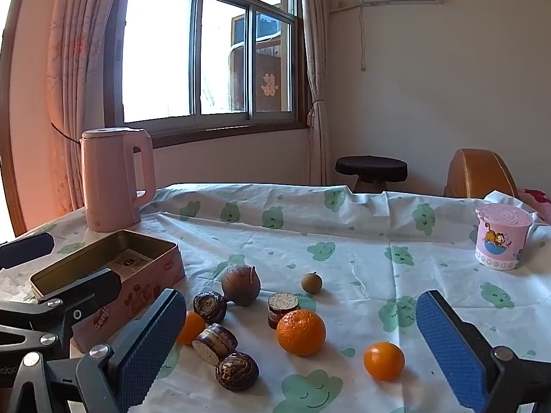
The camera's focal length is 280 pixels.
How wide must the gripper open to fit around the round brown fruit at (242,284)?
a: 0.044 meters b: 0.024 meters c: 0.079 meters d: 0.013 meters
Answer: a
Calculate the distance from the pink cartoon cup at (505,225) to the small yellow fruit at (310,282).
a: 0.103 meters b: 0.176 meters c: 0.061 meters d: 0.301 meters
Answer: d
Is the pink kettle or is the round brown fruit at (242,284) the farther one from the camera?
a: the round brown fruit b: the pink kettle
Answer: b
